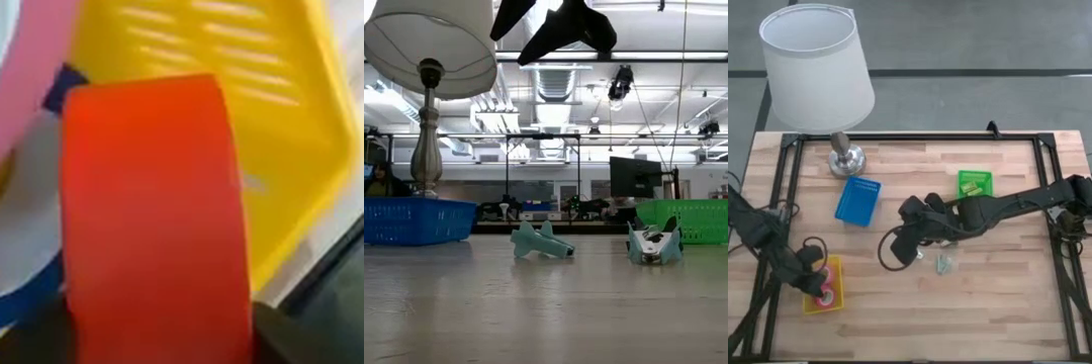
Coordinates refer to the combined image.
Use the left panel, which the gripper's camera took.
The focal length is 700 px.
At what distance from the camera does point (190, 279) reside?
93 millimetres

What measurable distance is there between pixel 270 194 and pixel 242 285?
63mm

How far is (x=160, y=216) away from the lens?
93 mm

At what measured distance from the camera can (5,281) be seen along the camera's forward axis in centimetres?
16.0

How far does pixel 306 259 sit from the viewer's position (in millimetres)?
299

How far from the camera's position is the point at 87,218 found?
3.65 inches

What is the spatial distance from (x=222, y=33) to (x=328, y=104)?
0.03 m

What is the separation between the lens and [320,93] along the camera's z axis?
14.9 centimetres

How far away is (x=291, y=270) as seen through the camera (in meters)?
0.29

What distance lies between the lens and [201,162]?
9.6cm

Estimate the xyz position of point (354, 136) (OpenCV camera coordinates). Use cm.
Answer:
(3.6, -0.9, 15.5)

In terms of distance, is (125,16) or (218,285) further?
(125,16)

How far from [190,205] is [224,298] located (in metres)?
0.01

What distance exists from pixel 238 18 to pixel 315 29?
0.057ft

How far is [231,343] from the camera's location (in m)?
0.09

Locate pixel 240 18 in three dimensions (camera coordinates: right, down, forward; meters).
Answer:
(0.011, -0.033, 0.145)

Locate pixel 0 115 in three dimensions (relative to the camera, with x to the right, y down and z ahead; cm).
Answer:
(-2.6, -0.9, 9.7)
